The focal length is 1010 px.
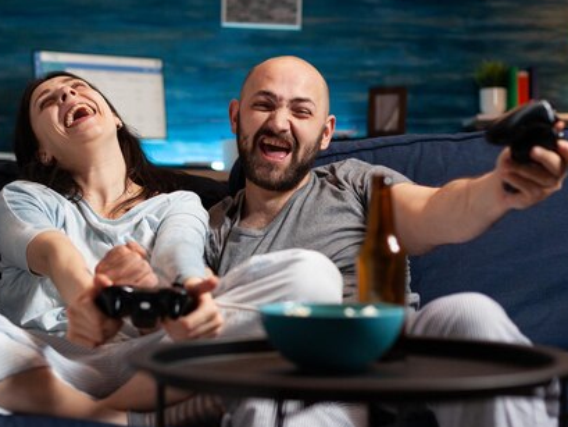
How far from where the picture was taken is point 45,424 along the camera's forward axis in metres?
1.55

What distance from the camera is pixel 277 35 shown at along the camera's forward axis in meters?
4.82

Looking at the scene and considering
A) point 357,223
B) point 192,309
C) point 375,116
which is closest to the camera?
point 192,309

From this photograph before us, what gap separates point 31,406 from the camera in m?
1.60

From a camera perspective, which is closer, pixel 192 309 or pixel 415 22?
pixel 192 309

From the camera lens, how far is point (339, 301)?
1.62 meters

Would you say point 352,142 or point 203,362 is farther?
point 352,142

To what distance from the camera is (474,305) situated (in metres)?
1.51

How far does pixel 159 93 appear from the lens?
181 inches

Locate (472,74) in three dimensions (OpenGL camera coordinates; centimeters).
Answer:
(90, 66, -489)

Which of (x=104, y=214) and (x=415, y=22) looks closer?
(x=104, y=214)

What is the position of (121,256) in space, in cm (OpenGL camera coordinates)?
(-27, -7, -165)

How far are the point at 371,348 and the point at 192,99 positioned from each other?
12.5ft

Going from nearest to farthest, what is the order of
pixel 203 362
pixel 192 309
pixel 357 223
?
pixel 203 362
pixel 192 309
pixel 357 223

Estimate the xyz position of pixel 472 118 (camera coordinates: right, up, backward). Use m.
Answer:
(0.88, 0.44, -4.75)

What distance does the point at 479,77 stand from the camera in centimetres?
480

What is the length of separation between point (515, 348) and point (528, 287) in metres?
0.99

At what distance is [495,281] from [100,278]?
3.36 feet

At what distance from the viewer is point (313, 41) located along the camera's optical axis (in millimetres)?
4824

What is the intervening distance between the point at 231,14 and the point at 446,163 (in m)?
2.73

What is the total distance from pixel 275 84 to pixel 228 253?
1.25ft

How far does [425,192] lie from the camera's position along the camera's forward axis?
188 cm

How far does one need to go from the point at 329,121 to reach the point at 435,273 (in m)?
0.41
